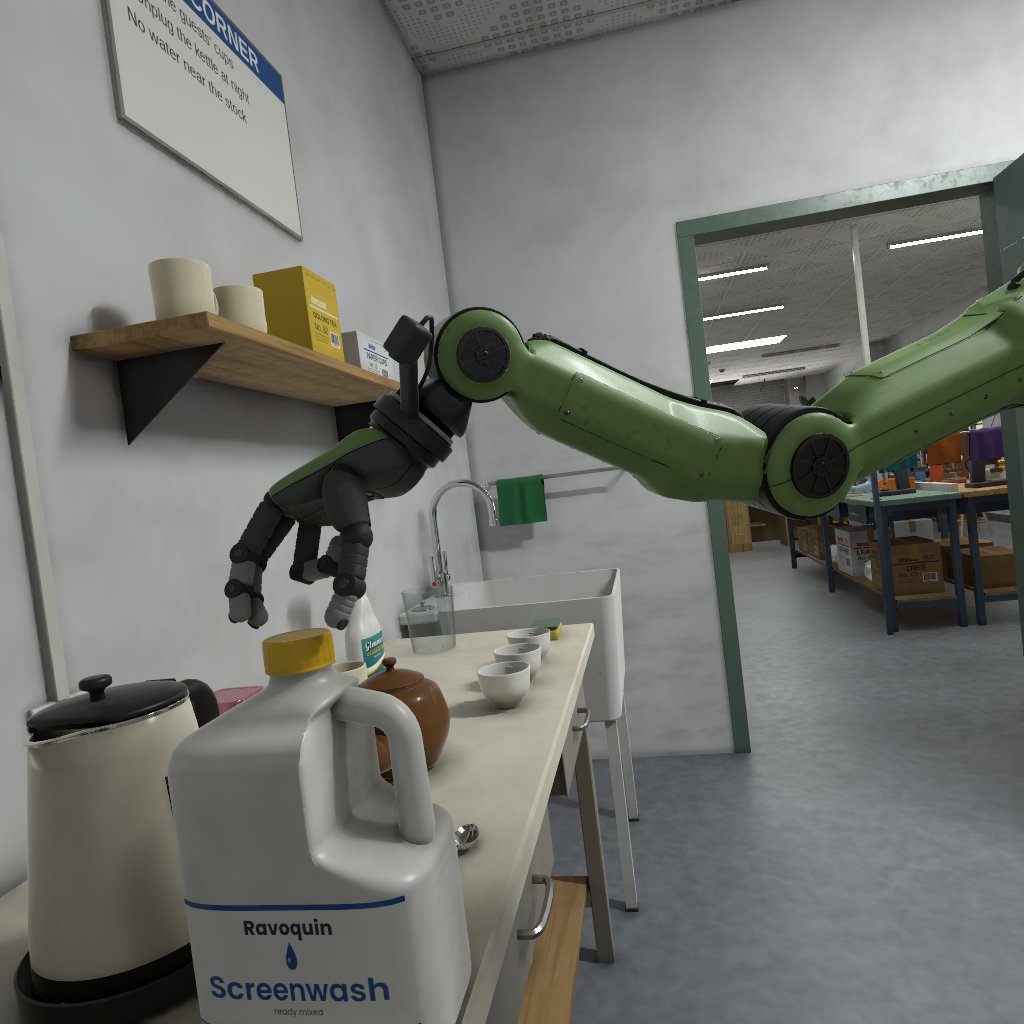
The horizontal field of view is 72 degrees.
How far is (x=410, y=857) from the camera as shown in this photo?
1.494 feet

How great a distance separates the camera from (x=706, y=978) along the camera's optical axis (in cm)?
162.2

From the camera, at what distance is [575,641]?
5.113ft

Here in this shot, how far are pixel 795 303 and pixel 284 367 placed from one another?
830.7cm

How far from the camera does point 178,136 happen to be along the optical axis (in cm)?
118.6

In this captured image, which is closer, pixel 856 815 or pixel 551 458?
pixel 856 815

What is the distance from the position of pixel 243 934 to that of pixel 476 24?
119.55 inches

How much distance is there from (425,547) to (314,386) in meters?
0.960

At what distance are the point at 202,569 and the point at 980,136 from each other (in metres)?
3.012

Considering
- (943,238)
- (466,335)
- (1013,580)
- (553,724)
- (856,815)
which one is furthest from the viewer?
(943,238)

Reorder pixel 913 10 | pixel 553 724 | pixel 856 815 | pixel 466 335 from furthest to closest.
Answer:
pixel 913 10, pixel 856 815, pixel 553 724, pixel 466 335

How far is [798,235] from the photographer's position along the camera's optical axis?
5695 millimetres

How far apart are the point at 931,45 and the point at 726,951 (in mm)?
3080

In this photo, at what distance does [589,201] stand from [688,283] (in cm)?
52.1

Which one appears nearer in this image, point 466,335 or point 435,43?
point 466,335

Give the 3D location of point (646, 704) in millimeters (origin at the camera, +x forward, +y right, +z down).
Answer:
(2907, 554, 793)

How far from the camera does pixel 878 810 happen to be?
2.271 m

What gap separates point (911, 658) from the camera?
3.798 metres

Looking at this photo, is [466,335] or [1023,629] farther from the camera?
[1023,629]

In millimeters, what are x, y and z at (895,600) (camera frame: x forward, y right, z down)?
(4346, 2363, 545)

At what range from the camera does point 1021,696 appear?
307.9cm

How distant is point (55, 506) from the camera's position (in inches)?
34.08

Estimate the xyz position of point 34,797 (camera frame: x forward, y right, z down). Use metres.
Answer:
(0.538, -0.364, 0.218)
